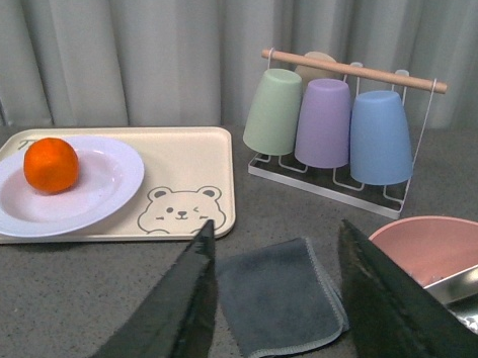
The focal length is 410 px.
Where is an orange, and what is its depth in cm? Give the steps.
Position in the image: (51, 165)
Edges: (51, 138), (51, 192)
Size in the image = 192 - 138 = 54 px
Real size: about 7.7 cm
Distance = focal length * real size / size in the image = 410 * 7.7 / 54 = 58.5 cm
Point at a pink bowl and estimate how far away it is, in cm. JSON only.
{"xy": [433, 248], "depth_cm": 41.5}
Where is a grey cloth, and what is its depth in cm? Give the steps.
Position in the image: (281, 303)
Edges: (225, 316), (334, 285)
Size in the image = sqrt((334 - 225)^2 + (316 - 285)^2) = 113 px
Real size: about 12.1 cm
Distance = focal length * real size / size in the image = 410 * 12.1 / 113 = 43.9 cm
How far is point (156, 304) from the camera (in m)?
0.071
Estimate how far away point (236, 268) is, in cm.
45.8
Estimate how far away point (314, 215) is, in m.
0.554
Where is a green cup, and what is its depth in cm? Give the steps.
Position in the image: (271, 123)
Edges: (266, 154), (280, 69)
Size in the image = sqrt((280 - 266)^2 + (154 - 69)^2) = 86 px
Real size: about 12.3 cm
Distance = focal length * real size / size in the image = 410 * 12.3 / 86 = 58.6 cm
